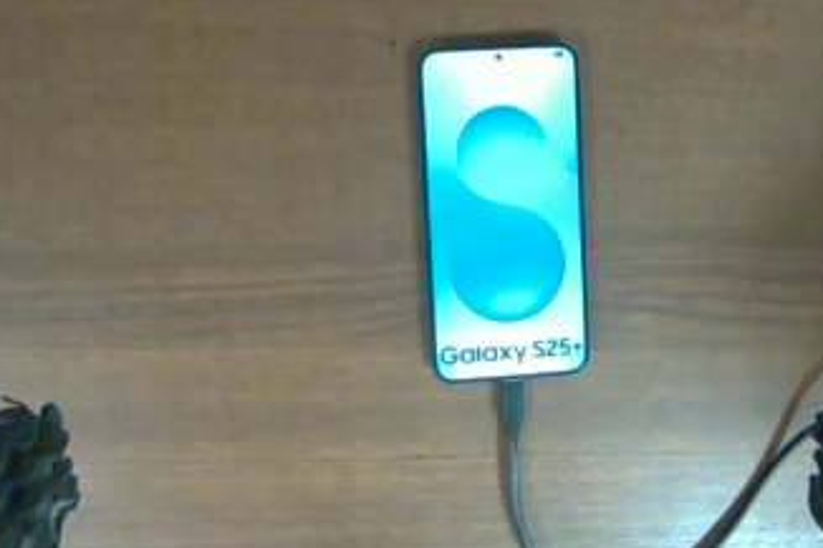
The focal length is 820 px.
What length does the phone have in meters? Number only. 0.158
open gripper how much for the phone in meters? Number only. 0.074
